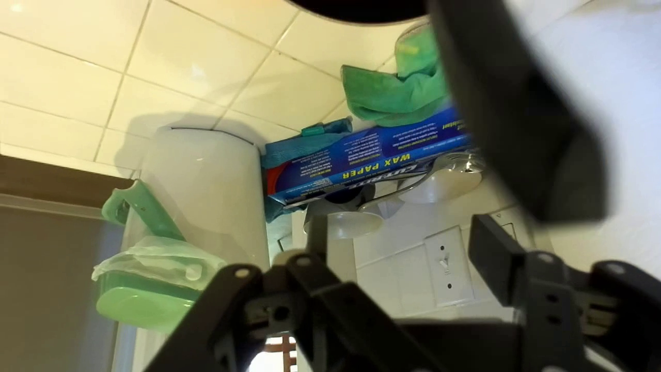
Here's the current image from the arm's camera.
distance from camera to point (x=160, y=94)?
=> 42.8 centimeters
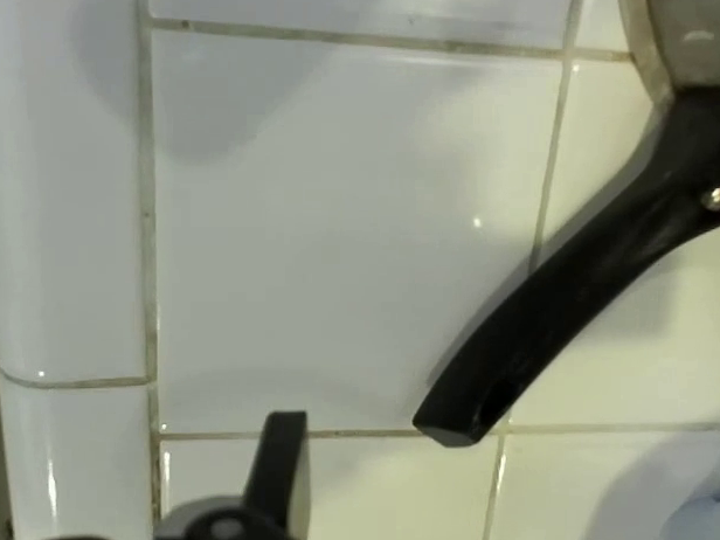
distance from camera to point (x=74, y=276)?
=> 21.8 centimeters
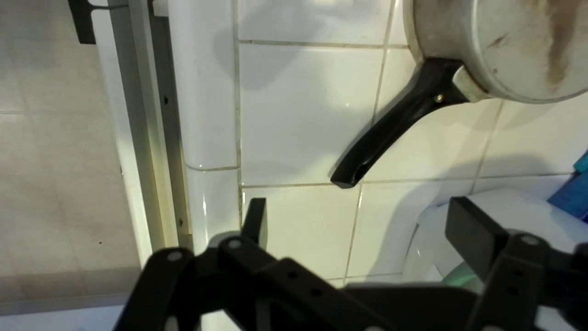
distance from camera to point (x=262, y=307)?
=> 9.5 centimeters
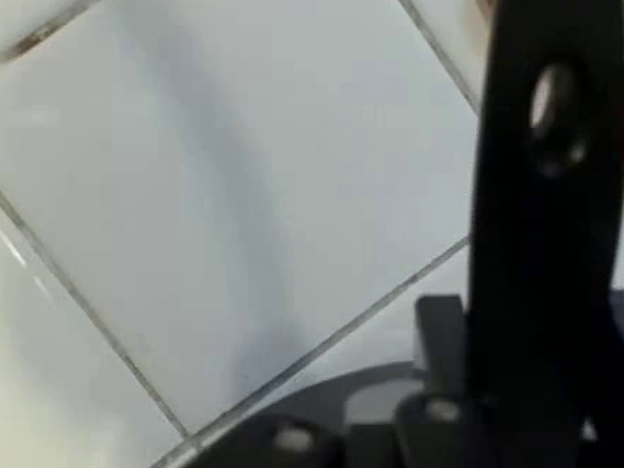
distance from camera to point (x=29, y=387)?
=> 26.3 centimeters
